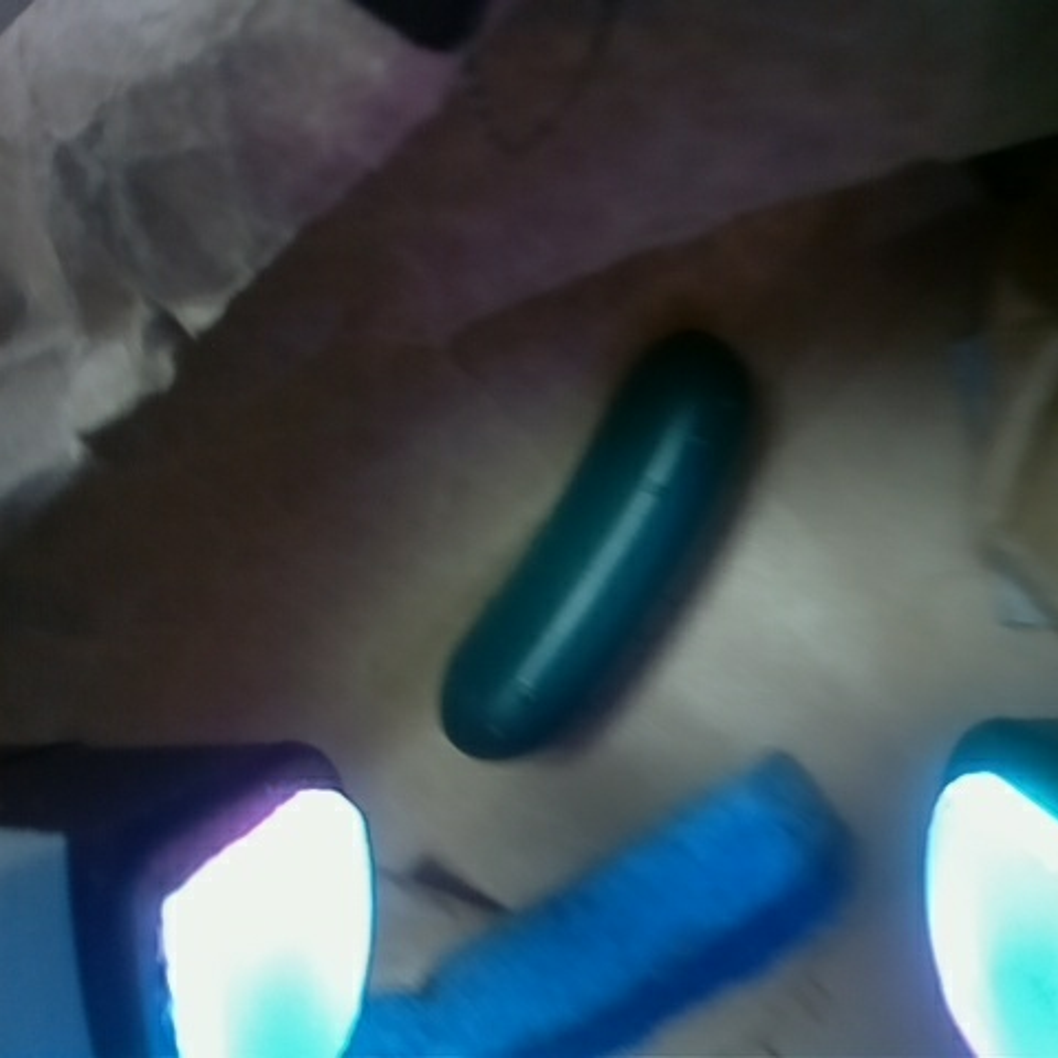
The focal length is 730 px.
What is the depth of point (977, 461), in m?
0.112
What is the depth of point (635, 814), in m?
0.118
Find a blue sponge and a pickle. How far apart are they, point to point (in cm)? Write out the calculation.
Blue sponge: at (631, 935), depth ≈ 9.1 cm
Pickle: at (598, 543), depth ≈ 11.1 cm
Offset across the image ≈ 5.0 cm
Depth offset = 11.1 - 9.1 = 2.0 cm
Straight-line distance = √(offset across the image² + depth offset²) = √(5.0² + 2.0²) = 5.4 cm
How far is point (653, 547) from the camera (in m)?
0.110
